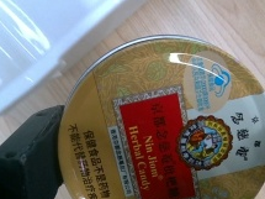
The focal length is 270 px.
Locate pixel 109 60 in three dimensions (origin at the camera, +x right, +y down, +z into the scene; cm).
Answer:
(-0.6, -1.1, 7.3)

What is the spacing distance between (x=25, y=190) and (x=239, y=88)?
6.2 centimetres

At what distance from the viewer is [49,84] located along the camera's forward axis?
9.42 inches

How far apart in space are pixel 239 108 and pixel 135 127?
0.030 meters

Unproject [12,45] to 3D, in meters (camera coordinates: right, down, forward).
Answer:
(-0.102, -0.046, 0.233)

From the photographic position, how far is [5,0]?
8.99 inches

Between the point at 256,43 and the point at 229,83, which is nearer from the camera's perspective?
the point at 229,83

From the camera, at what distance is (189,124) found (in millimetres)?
74

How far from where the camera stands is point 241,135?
0.249 ft

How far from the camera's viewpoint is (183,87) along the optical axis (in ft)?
0.239

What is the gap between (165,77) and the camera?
0.072m

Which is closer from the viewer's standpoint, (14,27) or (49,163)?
(49,163)

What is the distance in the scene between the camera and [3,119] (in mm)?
243

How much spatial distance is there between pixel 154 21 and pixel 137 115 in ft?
0.580

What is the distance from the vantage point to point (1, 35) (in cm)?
23.2

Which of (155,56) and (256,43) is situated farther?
(256,43)

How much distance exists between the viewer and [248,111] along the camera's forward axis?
0.075m

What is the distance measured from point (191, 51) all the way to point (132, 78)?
1.8 cm

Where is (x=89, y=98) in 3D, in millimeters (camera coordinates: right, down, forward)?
(-12, 0, 74)

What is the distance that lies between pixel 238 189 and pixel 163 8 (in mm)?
187
